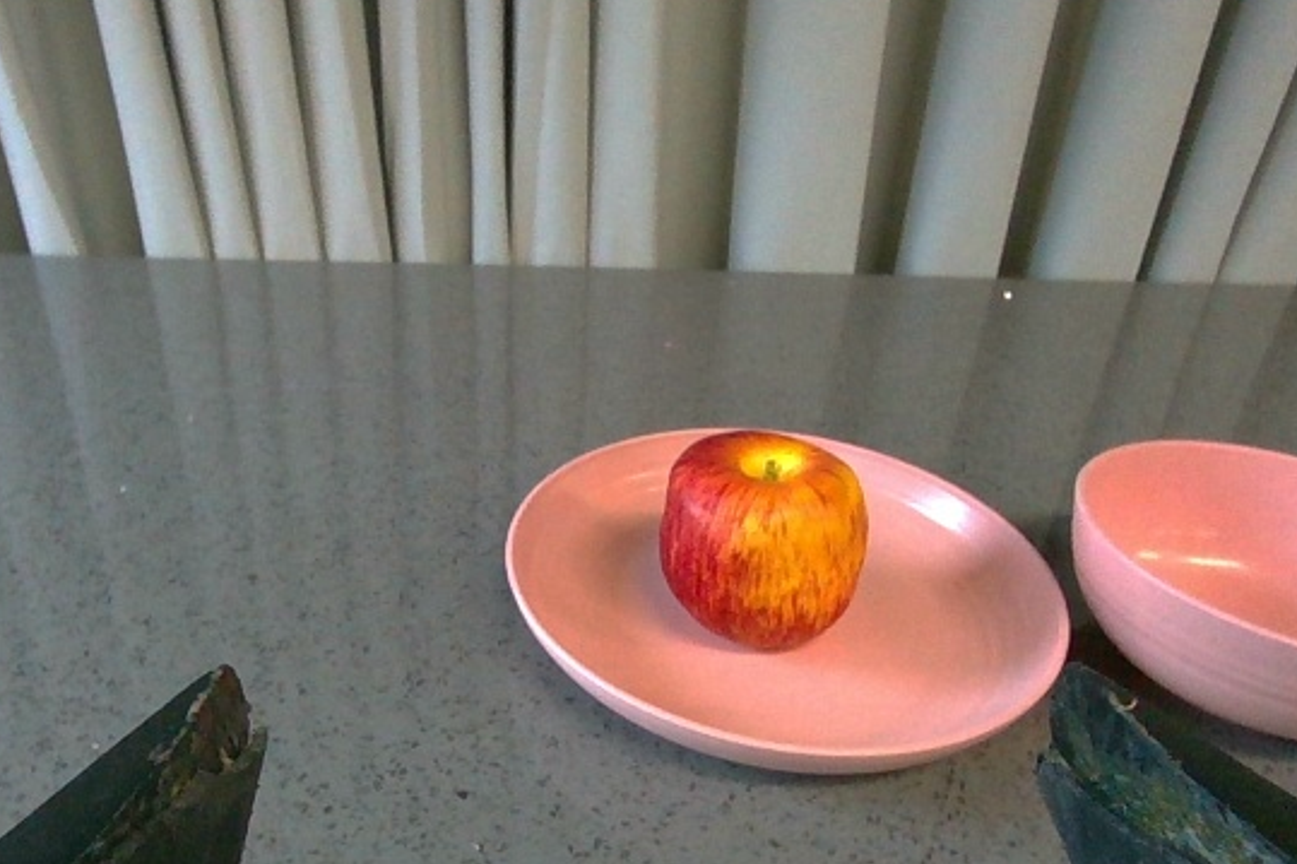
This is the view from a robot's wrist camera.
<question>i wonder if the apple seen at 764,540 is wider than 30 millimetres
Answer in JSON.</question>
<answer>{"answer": true}</answer>
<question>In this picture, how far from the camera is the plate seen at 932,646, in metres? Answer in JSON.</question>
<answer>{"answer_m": 0.333}</answer>
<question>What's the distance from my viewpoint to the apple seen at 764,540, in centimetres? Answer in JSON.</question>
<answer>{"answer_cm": 29.5}</answer>
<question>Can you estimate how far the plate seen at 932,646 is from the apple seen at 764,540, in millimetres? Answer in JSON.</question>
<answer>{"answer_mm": 87}</answer>
